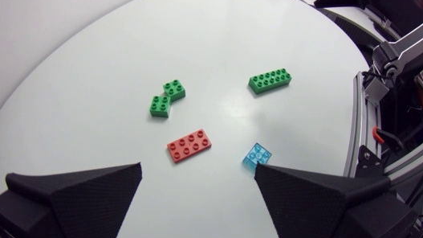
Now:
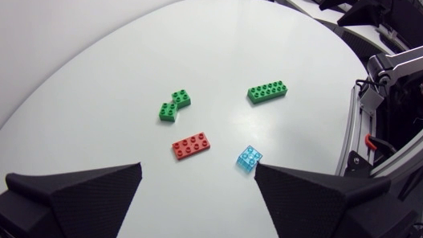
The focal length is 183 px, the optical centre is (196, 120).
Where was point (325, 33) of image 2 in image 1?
[319, 18]
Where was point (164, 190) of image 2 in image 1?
[162, 199]
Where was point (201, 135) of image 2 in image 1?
[201, 133]
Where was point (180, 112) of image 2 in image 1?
[174, 106]
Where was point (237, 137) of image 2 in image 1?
[240, 133]
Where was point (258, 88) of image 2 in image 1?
[261, 76]
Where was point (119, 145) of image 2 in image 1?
[106, 147]
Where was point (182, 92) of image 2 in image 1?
[175, 82]
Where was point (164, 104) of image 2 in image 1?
[156, 98]
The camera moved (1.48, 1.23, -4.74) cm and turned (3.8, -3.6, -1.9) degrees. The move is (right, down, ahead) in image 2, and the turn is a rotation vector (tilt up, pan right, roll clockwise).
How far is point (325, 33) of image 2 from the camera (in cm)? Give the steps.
In image 1: (319, 18)
Lens distortion: too large to triangulate
Depth by eye ≈ 61.9 cm
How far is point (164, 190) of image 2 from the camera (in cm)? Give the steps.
In image 1: (162, 199)
Lens distortion: too large to triangulate
Depth by eye ≈ 28.8 cm
